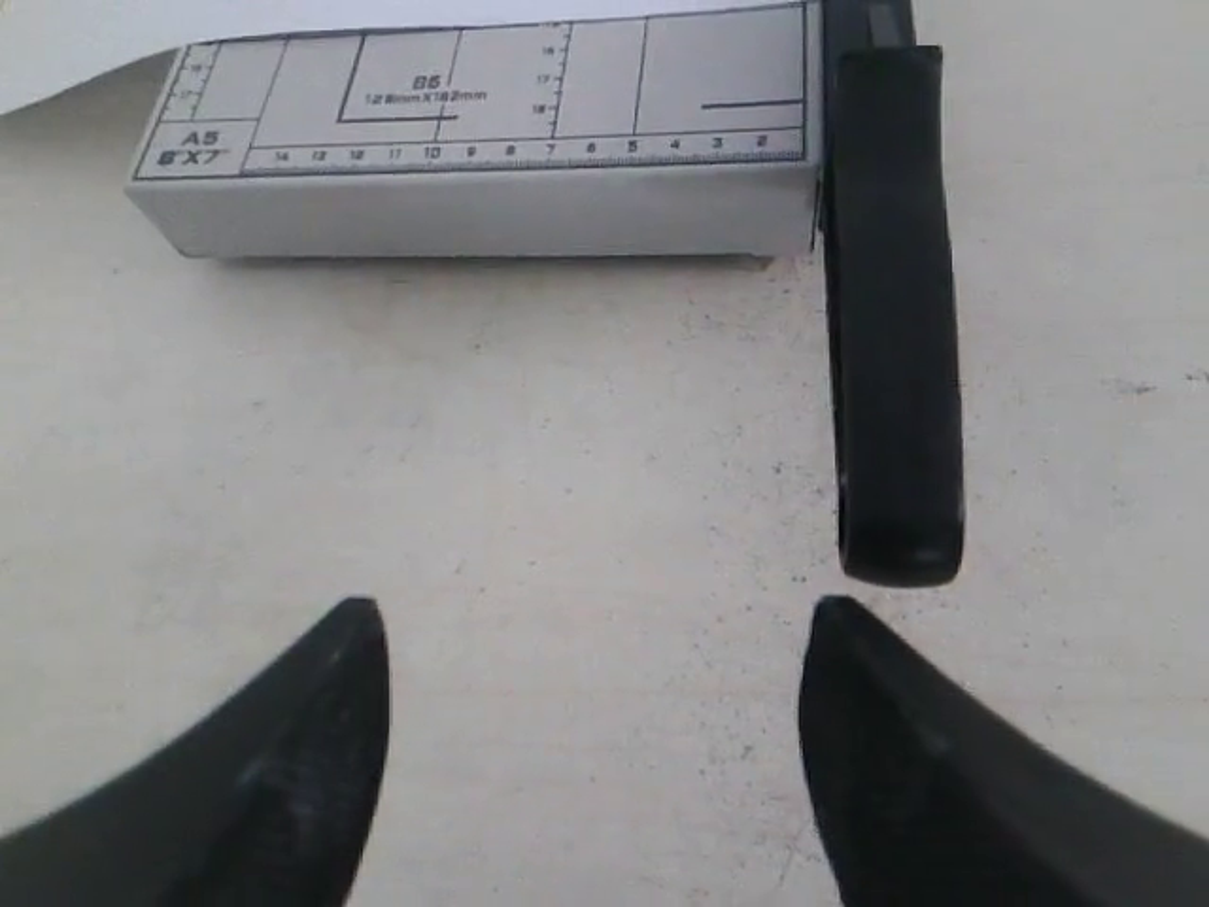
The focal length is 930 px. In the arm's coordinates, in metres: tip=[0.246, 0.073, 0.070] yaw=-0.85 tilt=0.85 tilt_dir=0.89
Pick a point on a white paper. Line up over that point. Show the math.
White paper: pixel (57, 42)
Spot straight below the gripper: (666, 753)
Gap right in the picture: about -0.176 m
Gap up in the picture: about 0.201 m
Picture right, in the arm's axes = (cos(yaw), sin(yaw)) = (cos(-0.85), sin(-0.85)) = (0.660, -0.751)
Picture up, in the arm's axes = (-sin(yaw), cos(yaw)) = (0.751, 0.660)
Move = gap right * picture right + gap up * picture up = -0.176 * (0.660, -0.751) + 0.201 * (0.751, 0.660) = (0.035, 0.265) m
New position = tip + move = (0.246, 0.073) + (0.035, 0.265) = (0.281, 0.338) m
Distance to move = sqrt(0.035^2 + 0.265^2) = 0.267 m
Lined up before moving (within 0.02 m)? 0.267 >= 0.02, so no
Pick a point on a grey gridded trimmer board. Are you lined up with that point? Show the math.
Grey gridded trimmer board: pixel (662, 133)
Spot straight below the gripper: (666, 753)
Gap right in the picture: about 0.006 m
Gap up in the picture: about 0.136 m
Picture right, in the arm's axes = (cos(yaw), sin(yaw)) = (cos(-0.85), sin(-0.85)) = (0.660, -0.751)
Picture up, in the arm's axes = (-sin(yaw), cos(yaw)) = (0.751, 0.660)
Move = gap right * picture right + gap up * picture up = 0.006 * (0.660, -0.751) + 0.136 * (0.751, 0.660) = (0.106, 0.085) m
New position = tip + move = (0.246, 0.073) + (0.106, 0.085) = (0.352, 0.158) m
Distance to move = sqrt(0.106^2 + 0.085^2) = 0.136 m
Lined up (within 0.02 m)? 0.136 >= 0.02, so no
